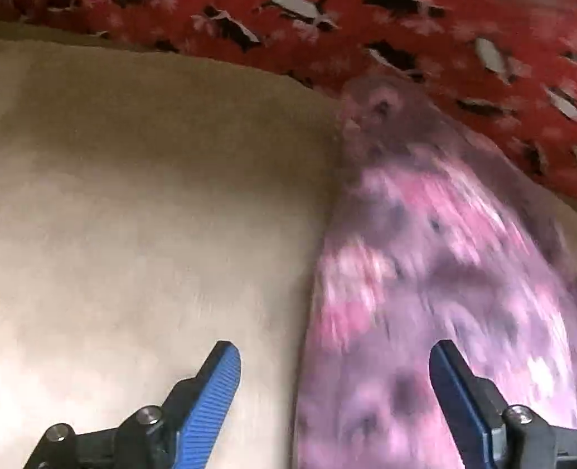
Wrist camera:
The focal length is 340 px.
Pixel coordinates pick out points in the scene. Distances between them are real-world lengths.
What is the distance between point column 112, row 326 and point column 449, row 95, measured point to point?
~25.8 cm

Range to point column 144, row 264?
~16.5 cm

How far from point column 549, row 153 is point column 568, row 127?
~3.3 cm

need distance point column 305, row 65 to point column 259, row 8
~5.7 cm

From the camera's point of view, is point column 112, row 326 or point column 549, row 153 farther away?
Point column 549, row 153

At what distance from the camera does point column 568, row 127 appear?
~18.7 cm

